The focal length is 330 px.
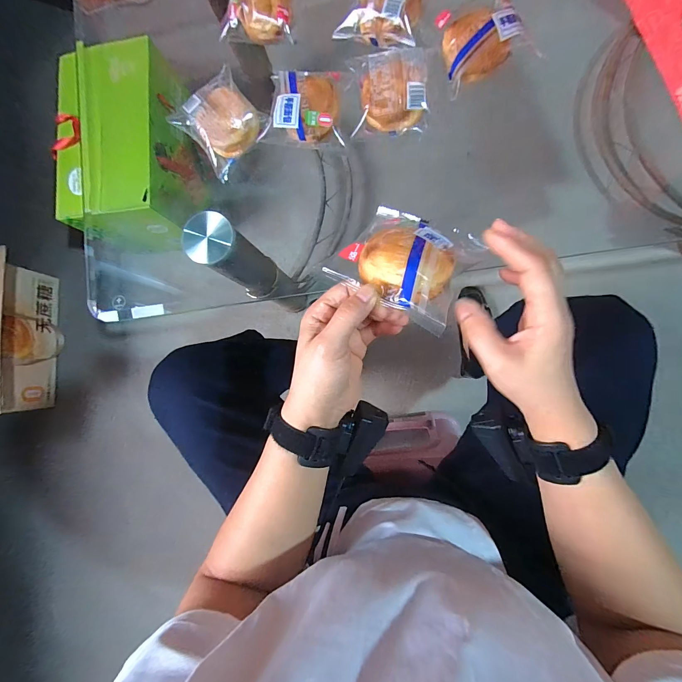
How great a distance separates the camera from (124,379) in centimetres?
100.5

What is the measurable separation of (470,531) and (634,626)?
130 mm

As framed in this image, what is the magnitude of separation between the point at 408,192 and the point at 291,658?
3.214 ft

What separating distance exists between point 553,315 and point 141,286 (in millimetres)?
1061

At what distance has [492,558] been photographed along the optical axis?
0.321 meters

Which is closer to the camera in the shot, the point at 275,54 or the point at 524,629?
the point at 524,629

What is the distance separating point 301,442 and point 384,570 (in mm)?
112

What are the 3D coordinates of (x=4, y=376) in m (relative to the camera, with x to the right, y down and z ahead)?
(-0.854, 0.090, 0.829)

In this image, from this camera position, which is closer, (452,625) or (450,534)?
(452,625)

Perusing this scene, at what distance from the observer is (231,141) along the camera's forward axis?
43.5 cm

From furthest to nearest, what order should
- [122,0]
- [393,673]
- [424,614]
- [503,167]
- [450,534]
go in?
[122,0] → [503,167] → [450,534] → [424,614] → [393,673]

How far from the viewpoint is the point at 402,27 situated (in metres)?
0.405

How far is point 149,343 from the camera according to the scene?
992 millimetres

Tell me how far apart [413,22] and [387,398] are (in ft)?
2.358

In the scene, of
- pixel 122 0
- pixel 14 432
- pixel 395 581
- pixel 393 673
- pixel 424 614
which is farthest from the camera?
pixel 122 0

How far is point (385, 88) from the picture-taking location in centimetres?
38.9

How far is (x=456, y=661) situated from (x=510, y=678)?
26 millimetres

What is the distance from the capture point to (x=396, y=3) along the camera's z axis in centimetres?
39.5

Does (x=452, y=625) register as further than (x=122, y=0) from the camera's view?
No

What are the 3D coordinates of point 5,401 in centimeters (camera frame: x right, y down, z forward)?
(-85.4, 15.5, 83.1)

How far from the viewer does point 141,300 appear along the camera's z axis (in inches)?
38.89

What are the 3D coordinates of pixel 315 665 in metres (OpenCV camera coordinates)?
(-0.014, 0.177, 0.178)

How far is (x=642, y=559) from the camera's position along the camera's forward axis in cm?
24.2
